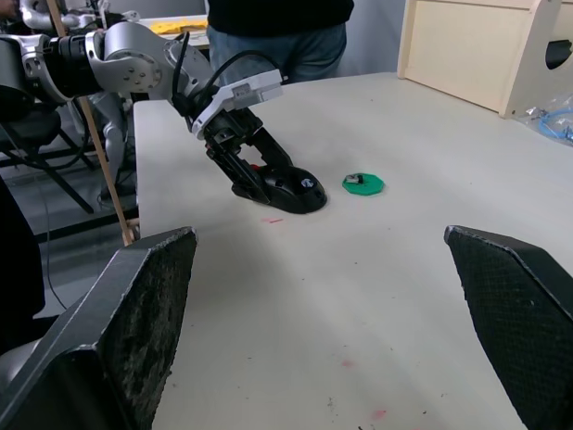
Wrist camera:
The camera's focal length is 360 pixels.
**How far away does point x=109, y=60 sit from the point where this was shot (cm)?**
Close to 35.6 cm.

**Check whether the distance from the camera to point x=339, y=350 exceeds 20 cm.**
Yes.

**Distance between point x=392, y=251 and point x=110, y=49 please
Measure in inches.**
They're about 13.1 in apart.

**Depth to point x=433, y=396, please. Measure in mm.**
The depth is 218 mm.

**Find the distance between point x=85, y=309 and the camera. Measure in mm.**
Roughly 61 mm from the viewpoint.

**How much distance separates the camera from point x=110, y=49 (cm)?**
Point x=110, y=49 sits about 35.4 cm away.

